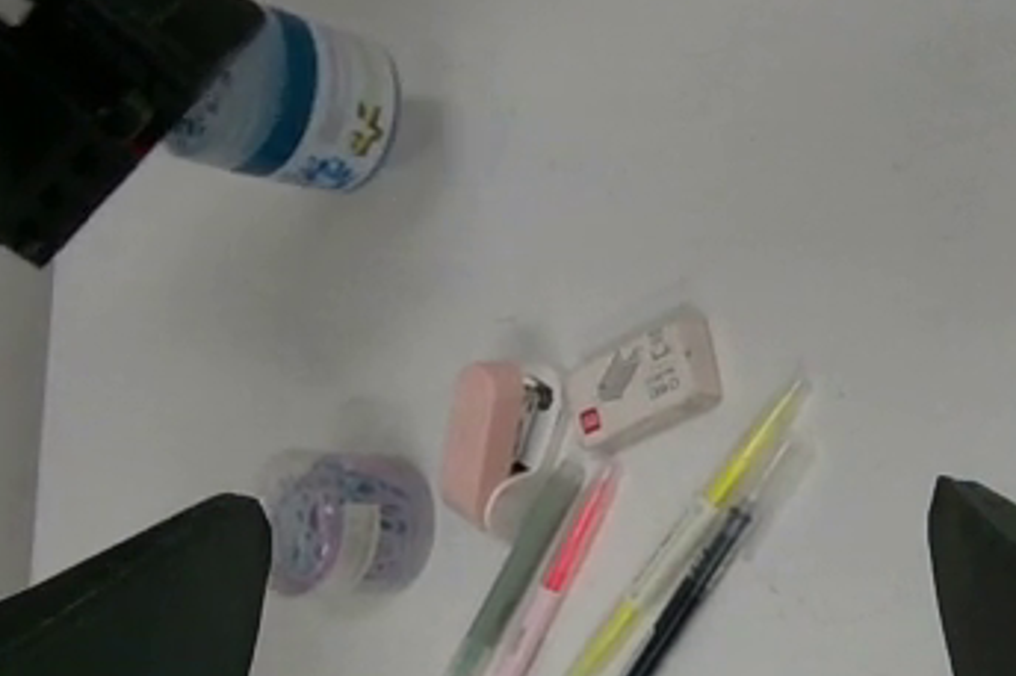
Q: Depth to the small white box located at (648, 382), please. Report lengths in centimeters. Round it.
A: approx. 40 centimeters
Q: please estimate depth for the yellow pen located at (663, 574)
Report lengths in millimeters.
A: approx. 405 millimeters
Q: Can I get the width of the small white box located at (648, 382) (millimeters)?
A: approx. 35 millimeters
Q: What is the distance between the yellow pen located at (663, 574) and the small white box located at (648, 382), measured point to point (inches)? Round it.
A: approx. 3 inches
